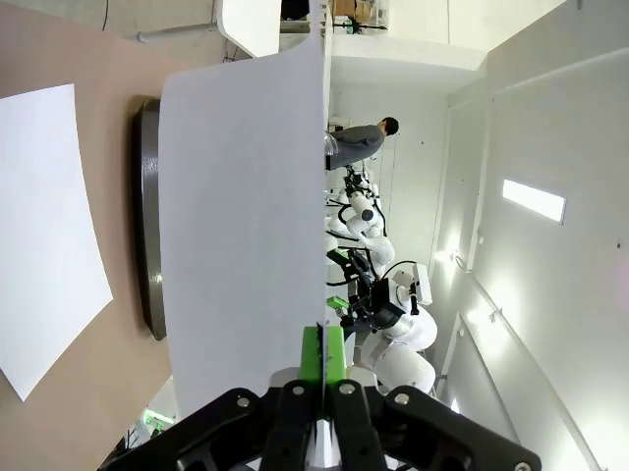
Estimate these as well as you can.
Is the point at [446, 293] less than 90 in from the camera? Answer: no
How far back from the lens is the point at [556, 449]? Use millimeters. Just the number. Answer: 1704
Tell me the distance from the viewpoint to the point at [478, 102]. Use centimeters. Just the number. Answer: 379.6
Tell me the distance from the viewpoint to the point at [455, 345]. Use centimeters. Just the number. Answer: 404.6
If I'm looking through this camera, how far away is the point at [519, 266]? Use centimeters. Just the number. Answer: 269.9
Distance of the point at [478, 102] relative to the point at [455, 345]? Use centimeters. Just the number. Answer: 301.9
